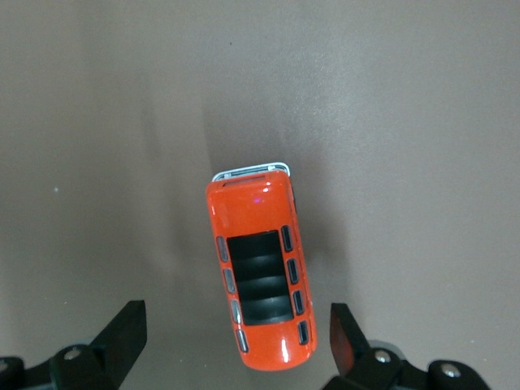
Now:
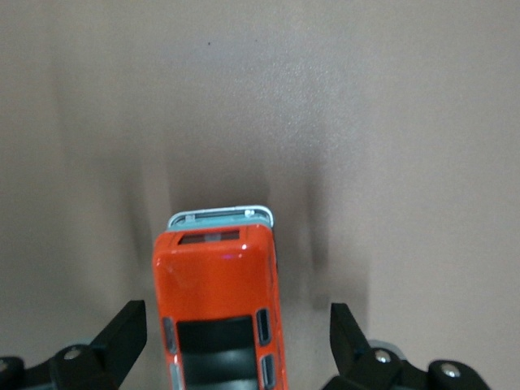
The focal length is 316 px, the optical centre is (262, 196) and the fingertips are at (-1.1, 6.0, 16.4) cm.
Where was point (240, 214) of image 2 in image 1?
[265, 170]
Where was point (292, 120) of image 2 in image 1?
[299, 95]
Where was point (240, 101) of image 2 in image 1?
[258, 84]
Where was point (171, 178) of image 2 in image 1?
[210, 148]
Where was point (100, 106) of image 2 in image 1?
[154, 99]
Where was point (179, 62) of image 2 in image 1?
[210, 60]
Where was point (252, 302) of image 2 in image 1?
[277, 221]
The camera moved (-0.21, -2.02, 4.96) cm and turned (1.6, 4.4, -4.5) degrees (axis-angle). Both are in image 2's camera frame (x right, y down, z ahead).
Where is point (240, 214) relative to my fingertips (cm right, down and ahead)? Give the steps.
Same point in image 1: (265, 170)
Lens distortion: small
With the camera's turn undone = (265, 170) rotated by (-1.6, -4.4, 4.5) degrees = (242, 178)
Parallax in y = 178 − 214 = -36 px
Pixels from centre = 178 − 196 = -18 px
Depth = (focal length × move down − pixels from centre × move ahead) ÷ parallax = (316 × (-2.02) − (-18) × 4.96) ÷ (-36) = (-638.32 − (-89.28)) ÷ (-36) = -549.04 ÷ (-36) = 15.3 cm
Right of the camera = (x − centre x) × depth ÷ focal length = (240 − 262) × 15.3 ÷ 316 = -1.1 cm
Down from the camera = (y − centre y) × depth ÷ focal length = (214 − 196) × 15.3 ÷ 316 = 0.9 cm
Offset = (right, down, depth) − fingertips = (-1.1, 0.9, 15.3) − (-1.1, 6.0, 16.4) = (0.0, -5.1, -1.1) cm
Between the fingers? no
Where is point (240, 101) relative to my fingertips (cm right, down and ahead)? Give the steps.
Same point in image 1: (258, 84)
Lens distortion: small
With the camera's turn undone = (258, 84) rotated by (-1.6, -4.4, 4.5) degrees = (242, 93)
Parallax in y = 93 − 101 = -8 px, too small to triangulate
Depth by eye ≈ 15.5 cm
Right of the camera = (x − centre x) × depth ÷ focal length = (240 − 262) × 15.5 ÷ 316 = -1.1 cm
Down from the camera = (y − centre y) × depth ÷ focal length = (101 − 196) × 15.5 ÷ 316 = -4.7 cm
Offset = (right, down, depth) − fingertips = (-1.1, -4.7, 15.5) − (-1.1, 6.0, 16.4) = (0.0, -10.7, -0.9) cm
Between the fingers? no
